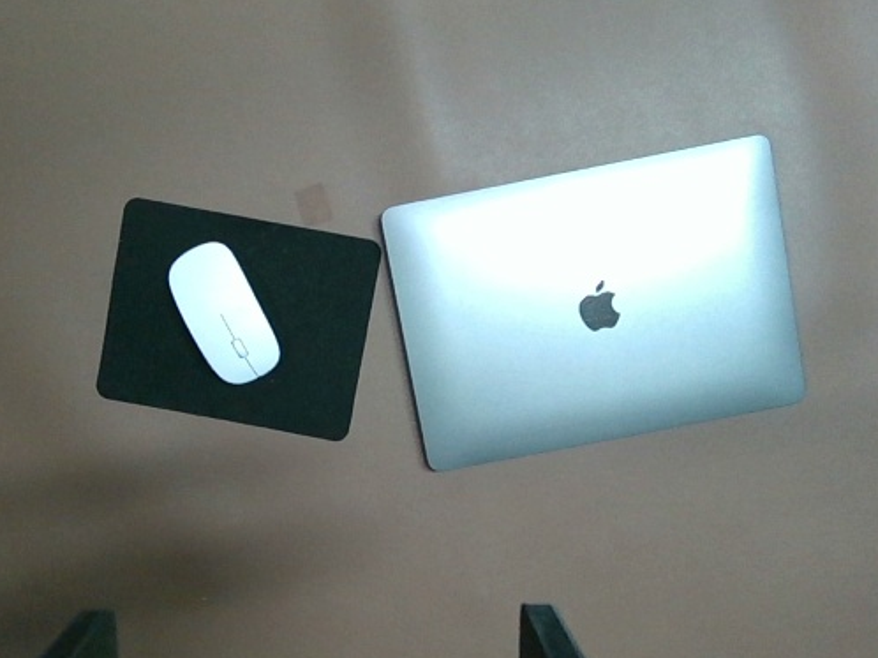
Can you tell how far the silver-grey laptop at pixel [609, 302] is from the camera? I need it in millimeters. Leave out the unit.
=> 527
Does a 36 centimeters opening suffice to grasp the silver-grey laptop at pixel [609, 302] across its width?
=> yes
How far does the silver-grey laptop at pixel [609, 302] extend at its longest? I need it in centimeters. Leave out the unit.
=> 30.2
